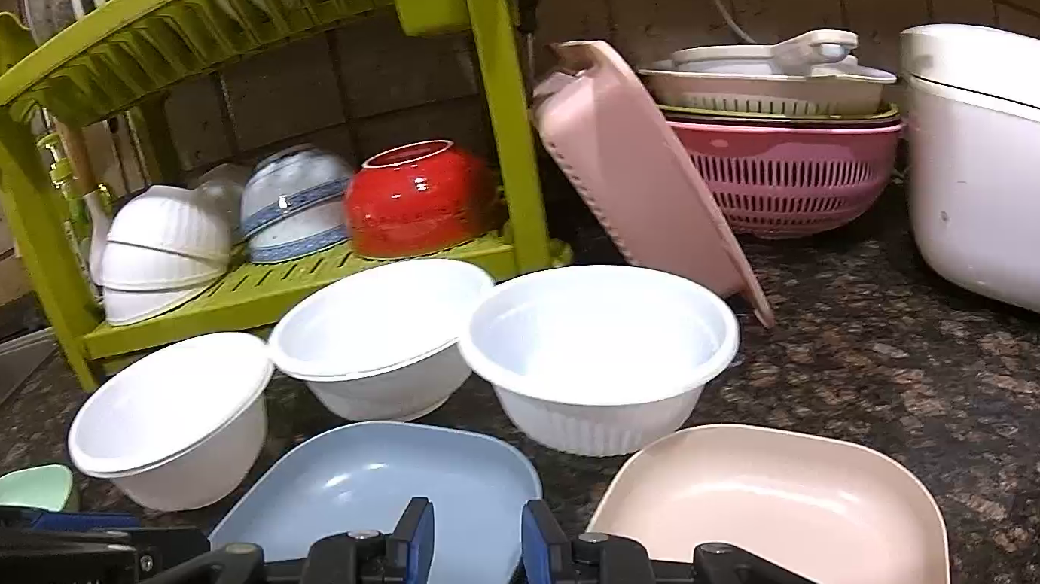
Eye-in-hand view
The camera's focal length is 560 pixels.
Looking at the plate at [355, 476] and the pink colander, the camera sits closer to the plate.
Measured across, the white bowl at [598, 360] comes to 108 mm.
